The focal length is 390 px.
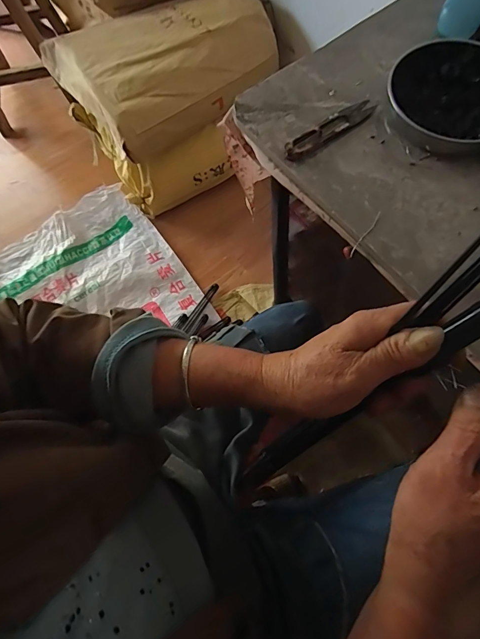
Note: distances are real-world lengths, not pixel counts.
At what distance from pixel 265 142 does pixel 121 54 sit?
0.968 m

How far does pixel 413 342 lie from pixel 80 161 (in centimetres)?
163.2

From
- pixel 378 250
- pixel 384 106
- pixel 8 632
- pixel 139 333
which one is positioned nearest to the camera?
pixel 8 632

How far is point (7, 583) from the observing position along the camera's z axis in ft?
0.564

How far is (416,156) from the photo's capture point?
396 mm

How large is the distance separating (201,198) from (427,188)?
1087 mm

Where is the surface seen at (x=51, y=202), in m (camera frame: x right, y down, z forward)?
(-0.673, -0.423, 1.448)

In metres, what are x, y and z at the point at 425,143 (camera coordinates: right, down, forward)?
(0.196, -0.186, 0.396)

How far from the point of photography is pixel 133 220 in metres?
1.345

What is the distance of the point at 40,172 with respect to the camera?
60.19 inches

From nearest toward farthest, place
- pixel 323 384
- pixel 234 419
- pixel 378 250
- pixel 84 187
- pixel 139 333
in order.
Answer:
pixel 323 384 → pixel 139 333 → pixel 378 250 → pixel 234 419 → pixel 84 187

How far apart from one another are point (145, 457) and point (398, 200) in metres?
0.334

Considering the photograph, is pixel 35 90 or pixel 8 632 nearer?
pixel 8 632

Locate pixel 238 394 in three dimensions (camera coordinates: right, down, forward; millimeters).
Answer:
(0, 52, 270)

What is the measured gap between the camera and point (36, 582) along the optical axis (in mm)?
184

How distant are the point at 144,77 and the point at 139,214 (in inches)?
15.85

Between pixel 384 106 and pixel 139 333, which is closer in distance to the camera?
pixel 139 333

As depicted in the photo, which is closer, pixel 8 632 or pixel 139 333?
pixel 8 632

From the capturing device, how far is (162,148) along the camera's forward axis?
1.153 m

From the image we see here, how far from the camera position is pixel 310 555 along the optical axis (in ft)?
1.445

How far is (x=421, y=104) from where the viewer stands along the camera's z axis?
0.402 metres

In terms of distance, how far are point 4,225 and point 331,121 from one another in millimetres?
1457

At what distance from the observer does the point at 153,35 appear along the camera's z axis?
44.60 inches
